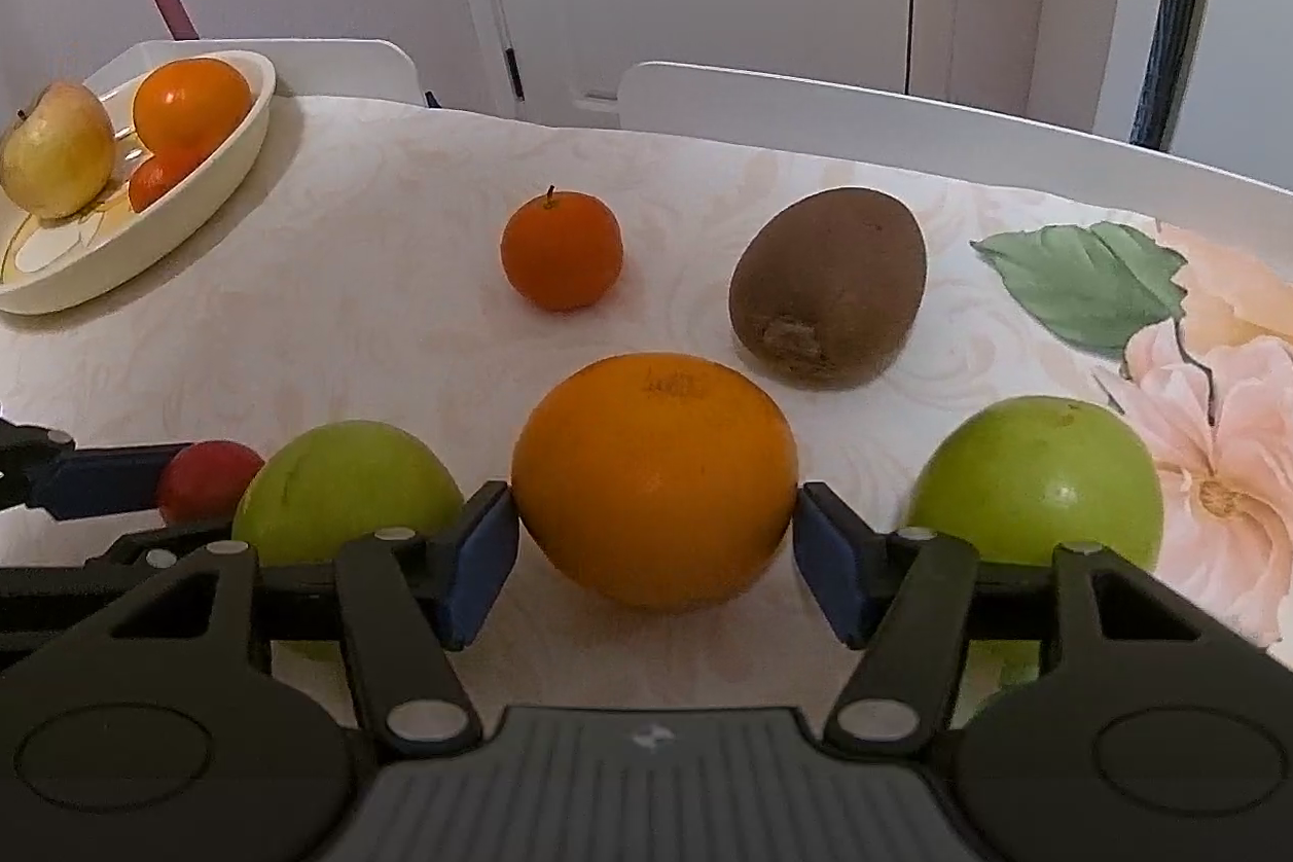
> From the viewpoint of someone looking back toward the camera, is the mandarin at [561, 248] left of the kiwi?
No
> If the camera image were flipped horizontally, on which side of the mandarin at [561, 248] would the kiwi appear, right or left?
Left
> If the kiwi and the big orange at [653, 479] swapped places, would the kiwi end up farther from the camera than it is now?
No
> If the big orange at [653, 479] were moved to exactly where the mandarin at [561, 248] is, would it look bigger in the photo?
No
